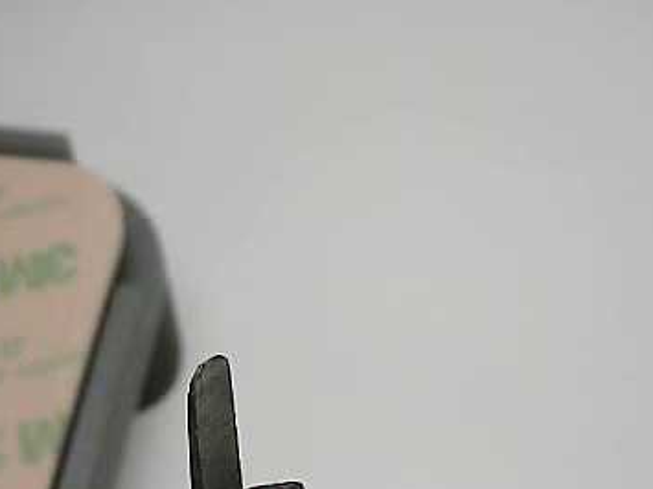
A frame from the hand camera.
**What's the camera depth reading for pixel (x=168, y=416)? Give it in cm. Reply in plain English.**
In camera coordinates, pixel (x=168, y=416) has a depth of 37.6 cm.

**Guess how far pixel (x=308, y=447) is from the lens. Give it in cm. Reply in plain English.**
The distance between the lens and pixel (x=308, y=447) is 36.2 cm.

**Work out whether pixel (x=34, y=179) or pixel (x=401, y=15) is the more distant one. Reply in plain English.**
Between pixel (x=34, y=179) and pixel (x=401, y=15), the object deeper in the scene is pixel (x=401, y=15).

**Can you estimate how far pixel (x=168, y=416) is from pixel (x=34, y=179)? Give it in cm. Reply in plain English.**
Measured point to point, pixel (x=34, y=179) and pixel (x=168, y=416) are 8.7 cm apart.

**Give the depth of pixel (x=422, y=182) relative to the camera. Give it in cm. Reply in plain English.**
In this image, the depth of pixel (x=422, y=182) is roughly 40.7 cm.

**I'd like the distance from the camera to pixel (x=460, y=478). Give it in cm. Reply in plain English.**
The range from the camera to pixel (x=460, y=478) is 35.7 cm.

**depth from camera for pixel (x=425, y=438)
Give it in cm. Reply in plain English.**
Relative to the camera, pixel (x=425, y=438) sits at a depth of 36.3 cm.

